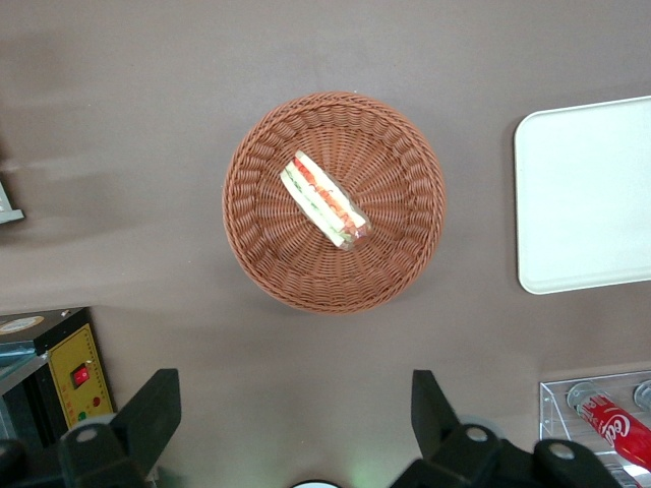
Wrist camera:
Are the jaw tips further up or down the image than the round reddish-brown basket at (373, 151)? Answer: Down
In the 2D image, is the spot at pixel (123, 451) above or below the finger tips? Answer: Below
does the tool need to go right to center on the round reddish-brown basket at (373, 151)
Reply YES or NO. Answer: YES
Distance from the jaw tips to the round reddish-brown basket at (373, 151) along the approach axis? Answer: Roughly 40.4 centimetres
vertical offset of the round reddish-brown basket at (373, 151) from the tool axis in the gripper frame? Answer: 12.1 centimetres up
